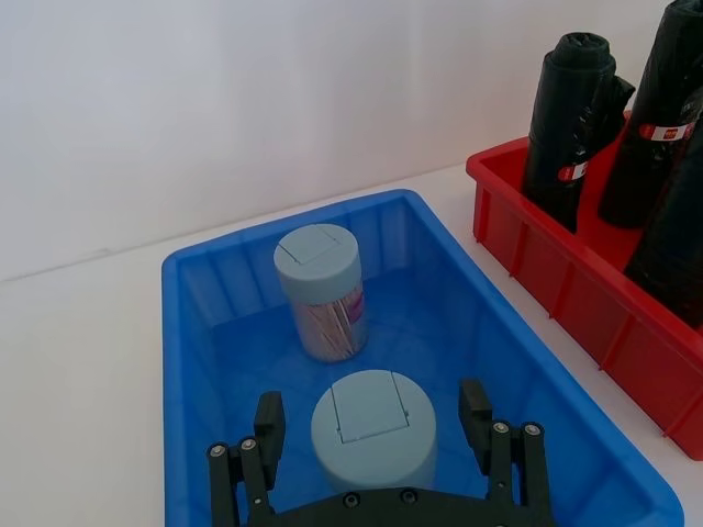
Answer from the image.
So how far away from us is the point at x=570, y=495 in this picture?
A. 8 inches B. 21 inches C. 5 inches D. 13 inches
A.
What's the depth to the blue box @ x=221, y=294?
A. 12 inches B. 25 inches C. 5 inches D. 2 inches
A.
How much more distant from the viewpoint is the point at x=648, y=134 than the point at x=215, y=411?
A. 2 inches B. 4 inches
A.
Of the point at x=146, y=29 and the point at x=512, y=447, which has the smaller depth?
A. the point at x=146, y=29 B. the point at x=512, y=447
B.
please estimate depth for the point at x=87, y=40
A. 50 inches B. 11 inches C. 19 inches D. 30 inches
B.
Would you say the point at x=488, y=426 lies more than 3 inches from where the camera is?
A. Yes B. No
A.
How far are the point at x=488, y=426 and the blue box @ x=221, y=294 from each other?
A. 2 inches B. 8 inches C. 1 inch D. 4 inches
B.
